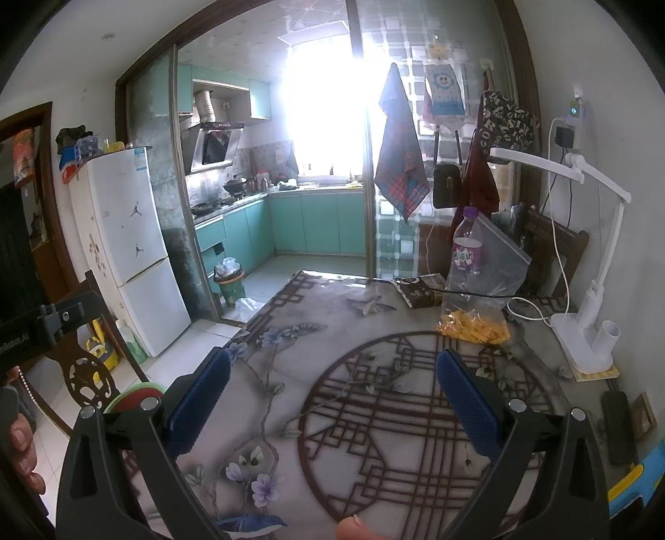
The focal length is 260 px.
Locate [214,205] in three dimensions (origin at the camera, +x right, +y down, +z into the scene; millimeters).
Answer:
(-1093, -684, 2102)

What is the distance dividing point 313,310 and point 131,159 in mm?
1618

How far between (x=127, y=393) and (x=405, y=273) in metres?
1.272

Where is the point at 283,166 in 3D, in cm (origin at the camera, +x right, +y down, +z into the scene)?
(-65.9, -150.3, 309.8)

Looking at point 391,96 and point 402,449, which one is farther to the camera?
point 391,96

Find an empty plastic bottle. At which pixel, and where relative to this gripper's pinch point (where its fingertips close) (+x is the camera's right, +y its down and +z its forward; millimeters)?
(466, 258), offset (270, -81, 343)

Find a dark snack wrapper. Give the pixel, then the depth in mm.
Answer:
[422,291], 607 mm

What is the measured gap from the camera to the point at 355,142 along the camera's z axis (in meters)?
2.683

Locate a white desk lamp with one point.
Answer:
(590, 332)

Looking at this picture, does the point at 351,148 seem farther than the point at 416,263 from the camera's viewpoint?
Yes

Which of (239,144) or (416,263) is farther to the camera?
(239,144)

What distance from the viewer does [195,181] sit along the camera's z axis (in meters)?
2.361

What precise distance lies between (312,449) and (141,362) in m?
1.861

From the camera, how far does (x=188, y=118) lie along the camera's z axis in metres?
1.794

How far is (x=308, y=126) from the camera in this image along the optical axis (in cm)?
276.4

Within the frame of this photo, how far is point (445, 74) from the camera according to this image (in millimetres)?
680

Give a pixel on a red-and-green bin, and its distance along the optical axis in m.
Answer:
(133, 397), 0.470 m

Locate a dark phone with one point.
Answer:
(619,428)

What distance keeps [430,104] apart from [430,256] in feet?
2.227

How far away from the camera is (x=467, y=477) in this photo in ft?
0.749

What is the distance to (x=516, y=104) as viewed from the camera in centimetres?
58.0

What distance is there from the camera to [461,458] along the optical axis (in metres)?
0.258

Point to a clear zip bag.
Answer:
(492, 266)
